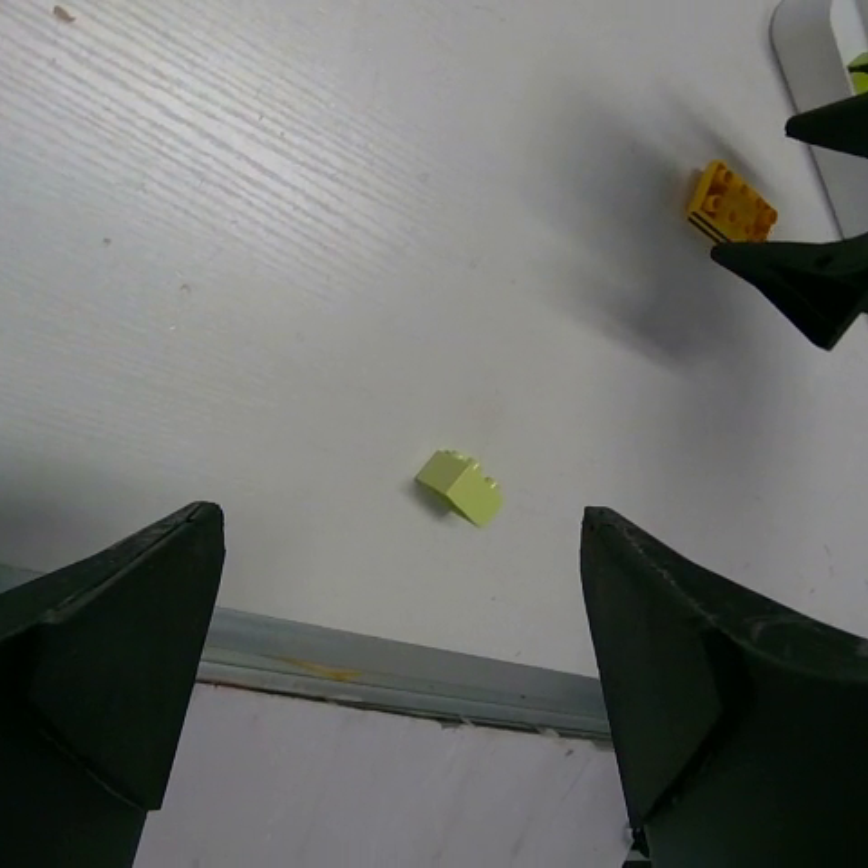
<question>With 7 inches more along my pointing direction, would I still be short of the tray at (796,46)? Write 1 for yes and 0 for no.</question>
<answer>1</answer>
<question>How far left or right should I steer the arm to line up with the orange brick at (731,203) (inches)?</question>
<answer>7.2 inches right</answer>
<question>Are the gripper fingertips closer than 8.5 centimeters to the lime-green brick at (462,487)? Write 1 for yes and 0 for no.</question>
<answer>0</answer>
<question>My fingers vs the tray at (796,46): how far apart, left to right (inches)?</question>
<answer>8.8 inches right</answer>
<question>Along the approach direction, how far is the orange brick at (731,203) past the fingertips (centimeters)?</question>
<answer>28.8 centimeters</answer>
